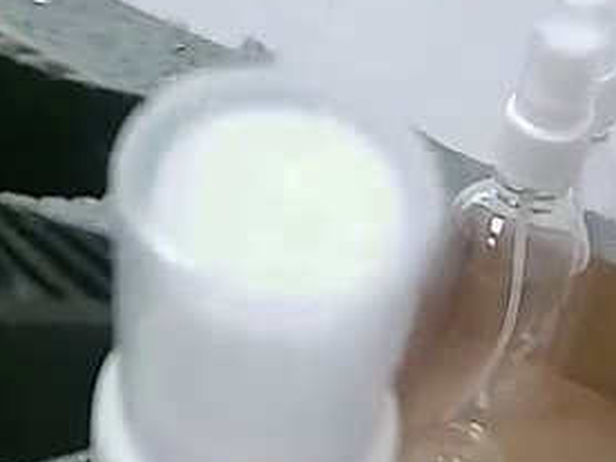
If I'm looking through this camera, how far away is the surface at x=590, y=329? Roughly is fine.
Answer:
~15 inches.
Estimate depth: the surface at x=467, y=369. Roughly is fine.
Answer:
~14 inches.
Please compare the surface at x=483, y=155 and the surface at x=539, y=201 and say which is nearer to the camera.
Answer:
The surface at x=539, y=201.
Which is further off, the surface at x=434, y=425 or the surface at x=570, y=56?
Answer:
The surface at x=434, y=425.
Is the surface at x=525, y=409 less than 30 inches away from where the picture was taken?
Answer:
Yes.
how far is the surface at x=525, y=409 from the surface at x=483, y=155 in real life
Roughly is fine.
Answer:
~9 inches.
